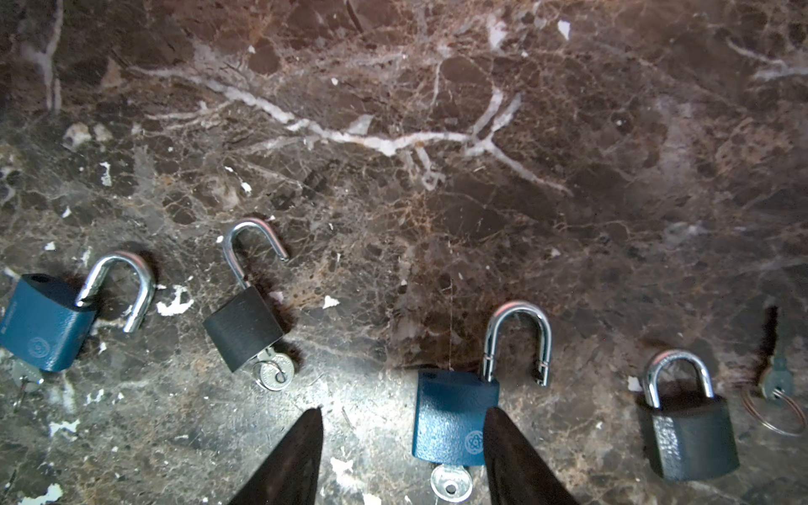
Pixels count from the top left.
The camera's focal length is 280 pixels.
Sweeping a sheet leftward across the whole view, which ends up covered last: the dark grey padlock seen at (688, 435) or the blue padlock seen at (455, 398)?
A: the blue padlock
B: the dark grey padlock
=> A: the blue padlock
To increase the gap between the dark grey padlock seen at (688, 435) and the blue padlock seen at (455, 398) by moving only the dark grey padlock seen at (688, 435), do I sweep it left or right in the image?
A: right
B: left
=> A: right
